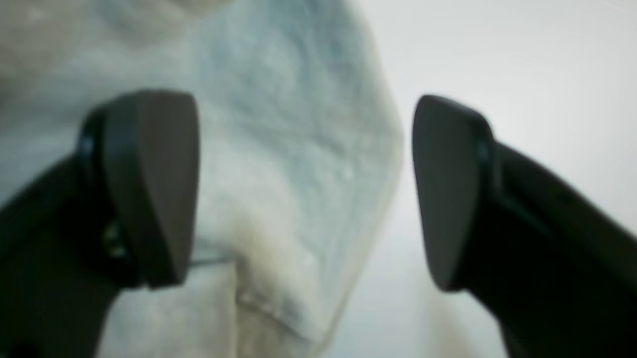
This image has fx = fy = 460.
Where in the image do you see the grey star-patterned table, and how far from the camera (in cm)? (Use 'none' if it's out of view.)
none
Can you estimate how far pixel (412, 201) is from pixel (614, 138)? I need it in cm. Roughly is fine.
12 cm
